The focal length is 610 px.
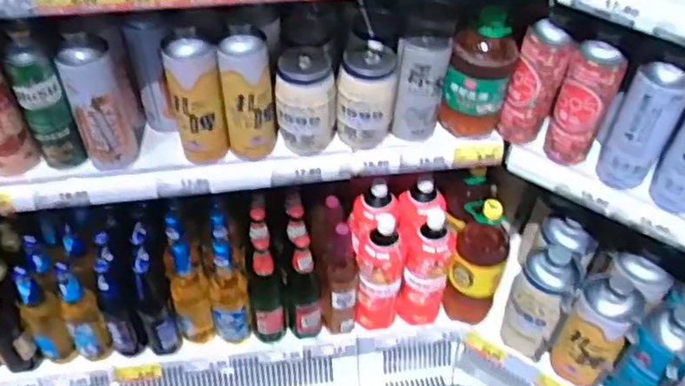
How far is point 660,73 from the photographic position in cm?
92.3

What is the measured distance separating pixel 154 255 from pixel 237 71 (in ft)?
1.518

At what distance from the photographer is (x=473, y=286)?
1260 millimetres

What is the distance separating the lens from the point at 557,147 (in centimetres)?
110.9

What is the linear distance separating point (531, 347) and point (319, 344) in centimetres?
46.0

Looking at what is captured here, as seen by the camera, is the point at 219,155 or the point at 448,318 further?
the point at 448,318

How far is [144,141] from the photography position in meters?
1.101

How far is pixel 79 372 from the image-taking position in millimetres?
1265

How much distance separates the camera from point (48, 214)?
120.7cm

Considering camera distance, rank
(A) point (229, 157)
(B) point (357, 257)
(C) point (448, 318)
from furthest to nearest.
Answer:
(C) point (448, 318), (B) point (357, 257), (A) point (229, 157)

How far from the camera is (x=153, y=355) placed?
128.5cm

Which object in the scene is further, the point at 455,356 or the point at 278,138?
the point at 455,356

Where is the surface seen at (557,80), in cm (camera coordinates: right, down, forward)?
(36.0, -18.8, 102.4)

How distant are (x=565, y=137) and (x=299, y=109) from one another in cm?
48.3

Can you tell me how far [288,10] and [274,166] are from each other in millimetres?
289

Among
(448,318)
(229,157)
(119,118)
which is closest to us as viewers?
(119,118)

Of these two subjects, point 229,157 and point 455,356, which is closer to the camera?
point 229,157

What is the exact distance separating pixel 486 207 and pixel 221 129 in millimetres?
512

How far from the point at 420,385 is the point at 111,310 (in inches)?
28.10

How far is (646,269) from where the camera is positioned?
4.218 ft

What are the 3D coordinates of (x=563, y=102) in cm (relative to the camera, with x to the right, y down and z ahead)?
(37.6, -15.3, 104.1)

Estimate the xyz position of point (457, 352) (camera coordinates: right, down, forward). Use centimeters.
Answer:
(26.4, 36.7, 141.0)

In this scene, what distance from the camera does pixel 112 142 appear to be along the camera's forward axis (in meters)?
0.999
